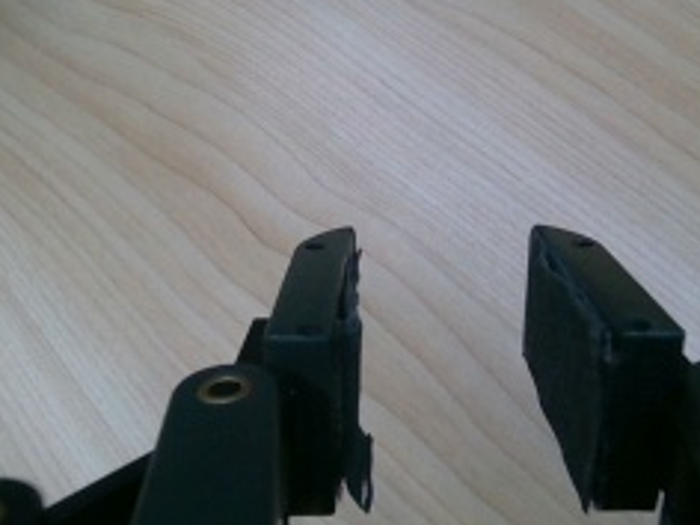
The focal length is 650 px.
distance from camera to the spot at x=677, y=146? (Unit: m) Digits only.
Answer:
0.206
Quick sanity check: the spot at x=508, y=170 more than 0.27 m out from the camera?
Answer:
no
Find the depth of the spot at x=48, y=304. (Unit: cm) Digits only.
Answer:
21.1
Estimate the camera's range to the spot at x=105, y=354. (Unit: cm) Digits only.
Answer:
20.2
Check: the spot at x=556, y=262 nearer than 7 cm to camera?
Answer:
no
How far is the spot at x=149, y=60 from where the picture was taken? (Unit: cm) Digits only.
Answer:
24.4
